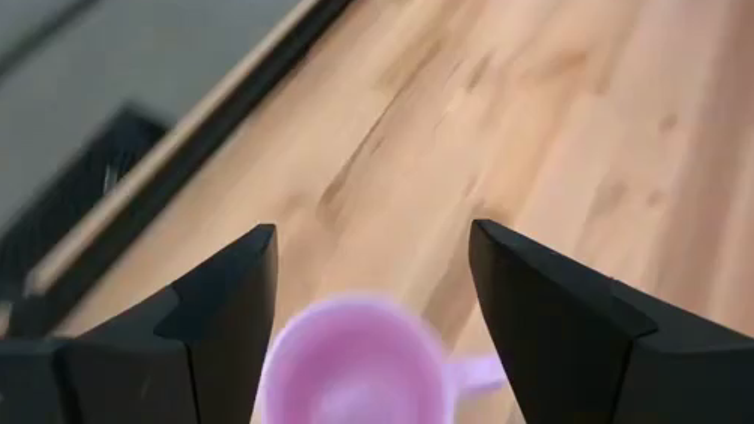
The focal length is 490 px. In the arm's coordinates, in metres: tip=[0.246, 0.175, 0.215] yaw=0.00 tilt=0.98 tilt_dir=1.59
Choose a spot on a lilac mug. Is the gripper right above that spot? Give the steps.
Lilac mug: at (359, 369)
Where the gripper would land: (358, 401)
Error right in the picture ≈ 0.001 m
Error up in the picture ≈ 0.014 m
Picture right, in the arm's axes = (cos(yaw), sin(yaw)) = (cos(0.00), sin(0.00)) = (1.000, 0.000)
Picture up, in the arm's axes = (-sin(yaw), cos(yaw)) = (0.000, 1.000)
Move = error right × picture right + error up × picture up = 0.001 × (1.000, 0.000) + 0.014 × (0.000, 1.000) = (0.001, 0.014) m
Goal = tip + move = (0.246, 0.175) + (0.001, 0.014) = (0.247, 0.189) m
Length of the move = √(0.001² + 0.014²) = 0.014 m
Lined up (within 0.02 m)? 0.014 < 0.02, so yes
